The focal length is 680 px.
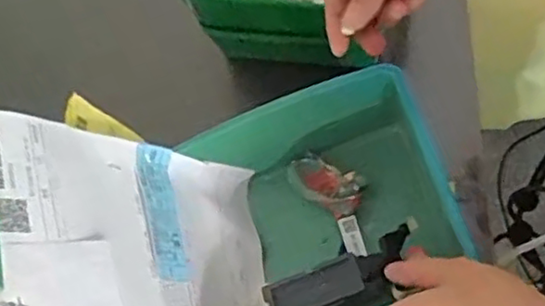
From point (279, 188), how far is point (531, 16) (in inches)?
25.83

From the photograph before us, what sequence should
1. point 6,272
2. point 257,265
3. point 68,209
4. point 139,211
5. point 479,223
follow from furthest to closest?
1. point 479,223
2. point 257,265
3. point 139,211
4. point 68,209
5. point 6,272

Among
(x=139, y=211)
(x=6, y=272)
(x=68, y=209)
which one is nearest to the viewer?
(x=6, y=272)

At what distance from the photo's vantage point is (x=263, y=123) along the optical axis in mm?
480

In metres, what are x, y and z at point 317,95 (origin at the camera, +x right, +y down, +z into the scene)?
(0.032, -0.039, 0.470)

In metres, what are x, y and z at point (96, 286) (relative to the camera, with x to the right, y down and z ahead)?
(-0.096, 0.074, 0.377)

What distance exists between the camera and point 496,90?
118.5 centimetres

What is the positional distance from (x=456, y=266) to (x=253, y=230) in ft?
0.623

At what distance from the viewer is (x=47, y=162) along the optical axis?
15.77 inches

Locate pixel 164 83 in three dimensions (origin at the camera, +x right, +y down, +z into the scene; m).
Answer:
(-0.135, -0.086, 0.874)

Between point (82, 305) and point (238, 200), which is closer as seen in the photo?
point (82, 305)

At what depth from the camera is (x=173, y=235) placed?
455 millimetres

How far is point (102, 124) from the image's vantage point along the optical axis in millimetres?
470

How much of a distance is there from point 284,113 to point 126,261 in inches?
5.88

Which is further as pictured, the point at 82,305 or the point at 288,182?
the point at 288,182

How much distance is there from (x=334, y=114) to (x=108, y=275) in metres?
0.192

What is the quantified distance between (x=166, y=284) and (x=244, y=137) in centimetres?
11.8

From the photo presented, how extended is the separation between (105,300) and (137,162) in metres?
0.112

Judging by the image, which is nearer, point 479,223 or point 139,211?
point 139,211

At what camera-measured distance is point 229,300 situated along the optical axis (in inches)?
19.39

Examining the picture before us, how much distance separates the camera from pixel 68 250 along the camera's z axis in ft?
1.236

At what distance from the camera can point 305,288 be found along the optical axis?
1.400 ft

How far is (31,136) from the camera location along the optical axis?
40.1 centimetres
